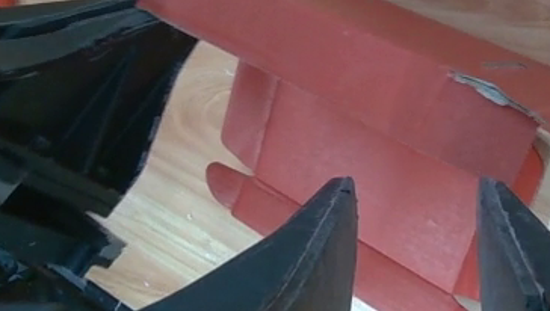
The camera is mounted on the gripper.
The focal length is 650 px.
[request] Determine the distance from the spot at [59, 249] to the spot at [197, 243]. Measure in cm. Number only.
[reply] 19.6
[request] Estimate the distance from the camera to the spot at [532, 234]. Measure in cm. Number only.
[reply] 10.0
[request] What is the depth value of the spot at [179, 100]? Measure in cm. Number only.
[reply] 38.3
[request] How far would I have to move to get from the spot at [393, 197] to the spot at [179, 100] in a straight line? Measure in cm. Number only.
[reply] 16.0
